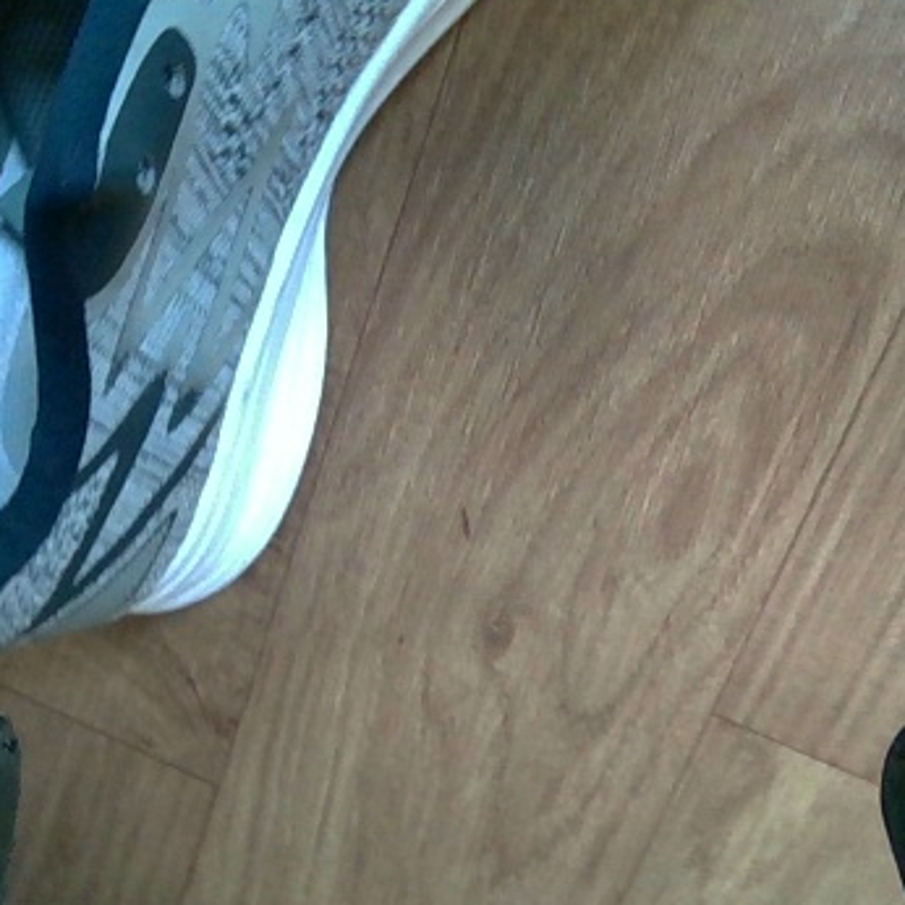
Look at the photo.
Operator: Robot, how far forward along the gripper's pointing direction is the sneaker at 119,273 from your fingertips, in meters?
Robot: 0.073 m.
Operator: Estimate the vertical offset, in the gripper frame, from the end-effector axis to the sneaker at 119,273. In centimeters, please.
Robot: Go 2.5 cm up.
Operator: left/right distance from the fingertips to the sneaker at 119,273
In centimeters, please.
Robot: Best guess: 4.4 cm left.
